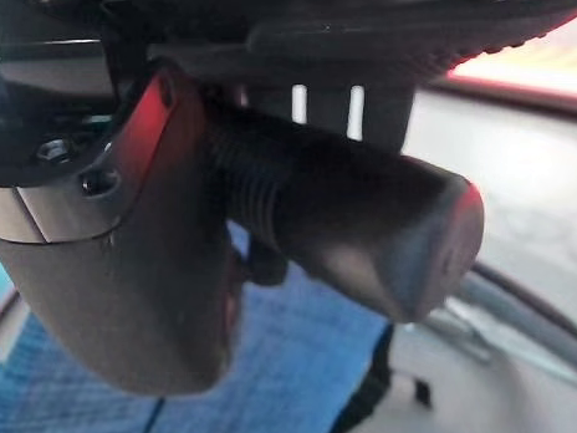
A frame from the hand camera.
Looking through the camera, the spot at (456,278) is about 0.082 metres away.
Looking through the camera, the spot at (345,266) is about 0.072 metres away.
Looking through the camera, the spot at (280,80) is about 0.074 metres away.
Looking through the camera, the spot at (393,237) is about 0.068 metres away.
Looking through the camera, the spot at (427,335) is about 0.595 metres away.
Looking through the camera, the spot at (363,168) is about 0.075 metres away.
